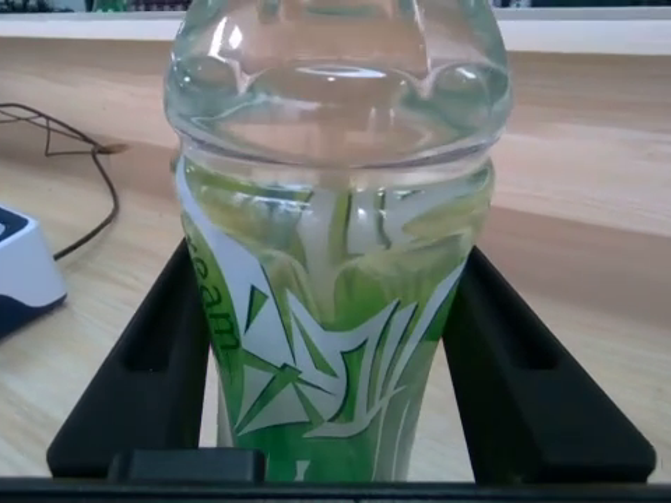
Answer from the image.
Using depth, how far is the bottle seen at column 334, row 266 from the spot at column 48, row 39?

About 73.5 centimeters

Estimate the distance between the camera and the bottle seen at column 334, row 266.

About 8.1 centimeters

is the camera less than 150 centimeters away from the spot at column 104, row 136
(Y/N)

Y

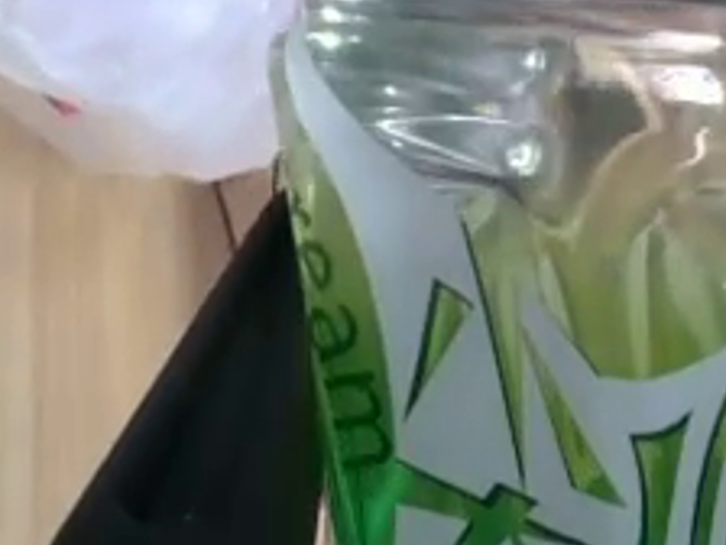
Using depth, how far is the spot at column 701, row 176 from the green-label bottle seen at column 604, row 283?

About 1.1 centimeters

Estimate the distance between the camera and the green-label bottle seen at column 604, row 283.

About 8.2 centimeters

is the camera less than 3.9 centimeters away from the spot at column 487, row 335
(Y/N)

N

